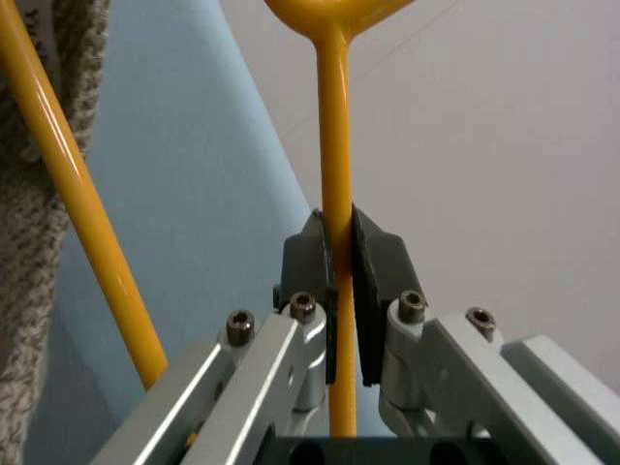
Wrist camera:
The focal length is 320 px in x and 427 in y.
The distance between the camera and the point at [152, 175] comes out to 19.0 inches.
The distance from the camera to the point at [413, 197] is 24.5 inches.
Relative to the camera, the point at [222, 204] sits at a depth of 19.1 inches.
The estimated depth of the point at [591, 109] from the camera is 23.2 inches.
Along the camera's viewing axis, the point at [547, 327] is 24.3 inches out.
The image puts the point at [276, 84] at a depth of 24.5 inches.
The point at [552, 222] appears at a camera distance of 24.0 inches.
